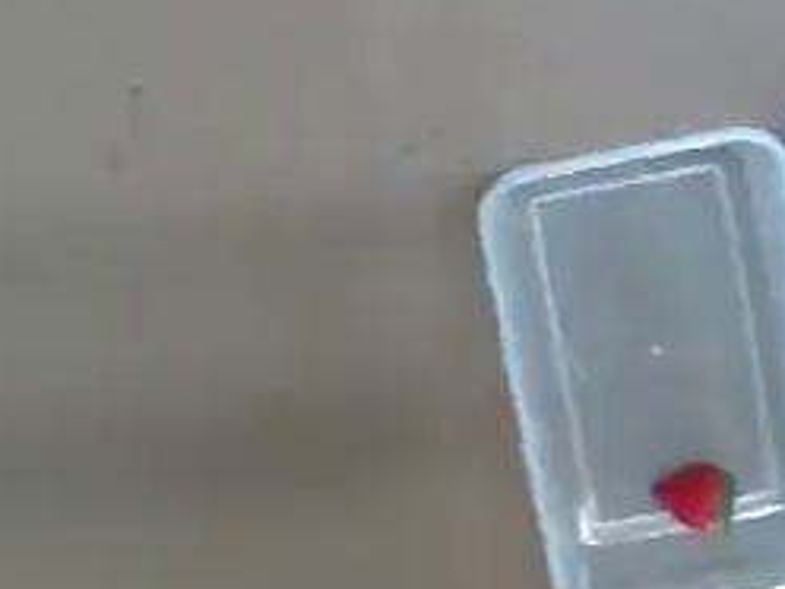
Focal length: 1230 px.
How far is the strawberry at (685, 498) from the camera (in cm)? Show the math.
Real span ≈ 3.7 cm
Edge pixels: (653, 498), (732, 498)
Span in the image = 732 − 653 = 79 px
Distance from the camera = focal length × real span / span in the image = 1230 × 3.7 / 79 = 57.6 cm
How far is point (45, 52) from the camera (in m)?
0.55
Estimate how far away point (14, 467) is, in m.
0.58
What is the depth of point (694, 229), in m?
0.56
